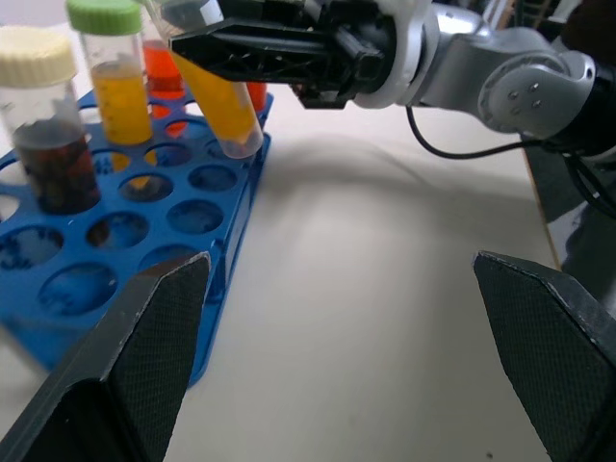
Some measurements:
How much distance separates the camera from the dark brown cream-capped tube near (43, 124)? Roughly is fine. Tell me briefly.
About 0.15 metres.
How far apart, point to point, are the spot at pixel (321, 376) and the dark brown cream-capped tube near (43, 124)? Roughly is fine. Tell me briefly.
That's roughly 0.16 metres.
Say the depth of the spot at pixel (491, 41). Roughly is fine. Tell me briefly.
Around 0.23 metres.
